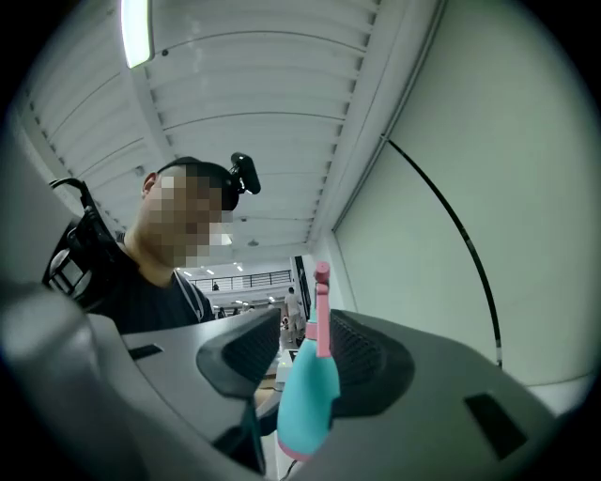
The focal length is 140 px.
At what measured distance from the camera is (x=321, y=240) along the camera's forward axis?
281.8 cm

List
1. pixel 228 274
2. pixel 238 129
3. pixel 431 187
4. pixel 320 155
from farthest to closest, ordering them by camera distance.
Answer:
1. pixel 228 274
2. pixel 320 155
3. pixel 238 129
4. pixel 431 187

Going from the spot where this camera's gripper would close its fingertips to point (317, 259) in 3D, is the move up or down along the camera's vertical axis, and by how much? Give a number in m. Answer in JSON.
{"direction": "down", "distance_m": 0.397}

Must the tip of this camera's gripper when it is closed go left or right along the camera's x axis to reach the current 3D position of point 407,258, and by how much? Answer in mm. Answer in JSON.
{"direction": "right", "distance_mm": 958}

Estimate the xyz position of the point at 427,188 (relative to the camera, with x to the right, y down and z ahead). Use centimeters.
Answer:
(95.3, -39.8, 84.5)

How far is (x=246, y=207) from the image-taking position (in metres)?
2.164

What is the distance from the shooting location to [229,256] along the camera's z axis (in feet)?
10.697

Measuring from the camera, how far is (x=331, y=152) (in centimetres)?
161.5

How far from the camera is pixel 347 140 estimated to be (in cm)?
130.9

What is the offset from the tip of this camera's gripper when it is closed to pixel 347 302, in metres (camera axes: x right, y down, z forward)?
(0.708, 0.931, 1.979)

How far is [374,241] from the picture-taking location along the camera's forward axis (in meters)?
1.579

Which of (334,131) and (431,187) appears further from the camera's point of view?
(334,131)

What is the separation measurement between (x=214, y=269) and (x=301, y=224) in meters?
4.284

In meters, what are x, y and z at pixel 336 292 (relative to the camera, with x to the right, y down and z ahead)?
(0.564, 0.902, 2.307)

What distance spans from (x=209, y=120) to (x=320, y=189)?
1705 millimetres

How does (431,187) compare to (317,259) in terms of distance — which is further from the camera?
(317,259)

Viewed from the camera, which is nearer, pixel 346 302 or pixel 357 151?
pixel 357 151

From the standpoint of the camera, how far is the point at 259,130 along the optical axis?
1217mm

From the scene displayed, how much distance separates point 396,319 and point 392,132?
6.207ft

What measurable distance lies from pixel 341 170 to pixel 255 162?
1.040 metres

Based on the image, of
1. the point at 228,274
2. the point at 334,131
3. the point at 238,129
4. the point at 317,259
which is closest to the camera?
the point at 238,129

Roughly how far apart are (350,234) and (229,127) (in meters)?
2.053

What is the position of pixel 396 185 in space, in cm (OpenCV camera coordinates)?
(87.6, -51.4, 114.5)

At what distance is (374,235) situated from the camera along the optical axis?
1568 mm

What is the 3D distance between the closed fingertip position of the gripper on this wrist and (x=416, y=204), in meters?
1.327

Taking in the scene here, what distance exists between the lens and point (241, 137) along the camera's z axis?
4.061 ft

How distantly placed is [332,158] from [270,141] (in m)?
0.812
